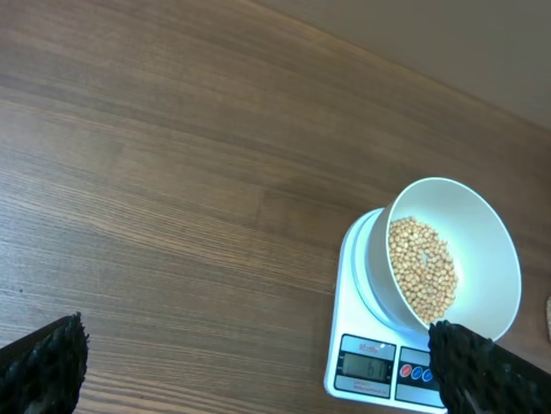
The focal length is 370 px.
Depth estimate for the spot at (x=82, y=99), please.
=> 39.3 centimetres
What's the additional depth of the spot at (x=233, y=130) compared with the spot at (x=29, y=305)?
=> 12.9 centimetres
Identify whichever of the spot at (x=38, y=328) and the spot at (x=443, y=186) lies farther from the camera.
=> The spot at (x=443, y=186)
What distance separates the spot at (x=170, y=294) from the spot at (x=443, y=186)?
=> 30.3 centimetres
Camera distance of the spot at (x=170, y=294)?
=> 35.9 centimetres
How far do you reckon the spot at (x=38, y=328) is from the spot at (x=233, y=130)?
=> 28.2 centimetres
